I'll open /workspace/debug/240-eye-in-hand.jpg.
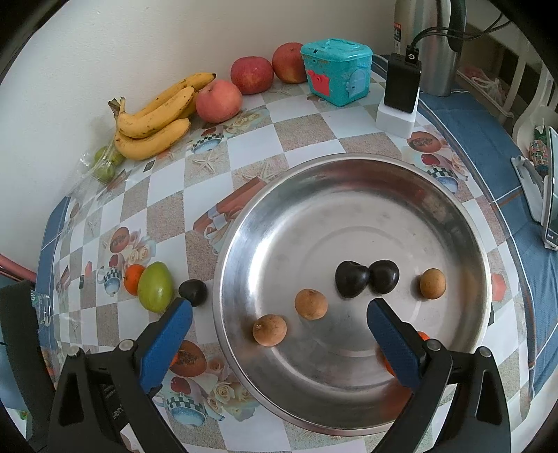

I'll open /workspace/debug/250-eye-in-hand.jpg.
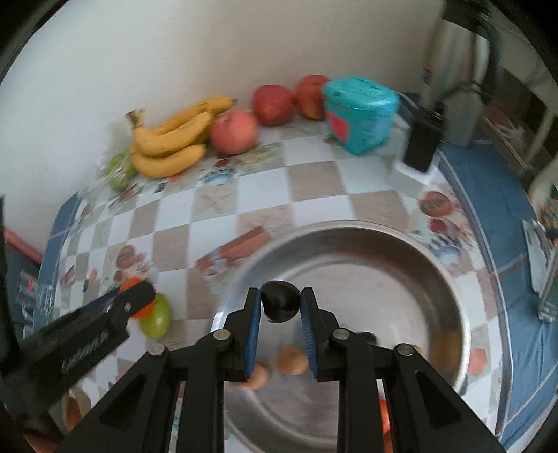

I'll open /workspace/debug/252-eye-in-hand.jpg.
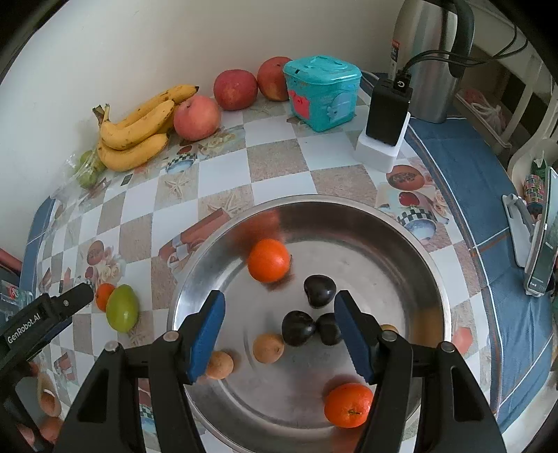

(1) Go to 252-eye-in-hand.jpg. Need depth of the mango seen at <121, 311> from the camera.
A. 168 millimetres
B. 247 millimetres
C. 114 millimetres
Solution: A
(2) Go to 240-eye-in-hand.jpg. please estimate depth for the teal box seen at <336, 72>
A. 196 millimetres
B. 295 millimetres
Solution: A
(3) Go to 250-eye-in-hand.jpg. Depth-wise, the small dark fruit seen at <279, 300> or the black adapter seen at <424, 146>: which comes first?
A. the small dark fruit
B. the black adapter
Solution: A
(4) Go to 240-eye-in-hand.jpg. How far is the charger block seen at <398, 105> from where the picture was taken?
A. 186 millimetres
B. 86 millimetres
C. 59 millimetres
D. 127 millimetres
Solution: A
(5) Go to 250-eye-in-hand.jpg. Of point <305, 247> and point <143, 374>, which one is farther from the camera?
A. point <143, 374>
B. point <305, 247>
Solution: B
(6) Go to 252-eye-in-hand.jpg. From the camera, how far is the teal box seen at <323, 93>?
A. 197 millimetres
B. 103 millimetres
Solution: A
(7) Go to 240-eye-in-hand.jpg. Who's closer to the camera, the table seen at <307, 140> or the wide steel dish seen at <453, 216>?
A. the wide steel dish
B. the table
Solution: A
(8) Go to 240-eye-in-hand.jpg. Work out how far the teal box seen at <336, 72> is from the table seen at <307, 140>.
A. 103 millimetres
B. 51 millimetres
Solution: A
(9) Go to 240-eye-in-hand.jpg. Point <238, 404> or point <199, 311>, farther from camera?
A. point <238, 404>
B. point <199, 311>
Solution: B
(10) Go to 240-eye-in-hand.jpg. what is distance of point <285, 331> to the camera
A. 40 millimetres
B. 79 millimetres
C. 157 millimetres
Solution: C
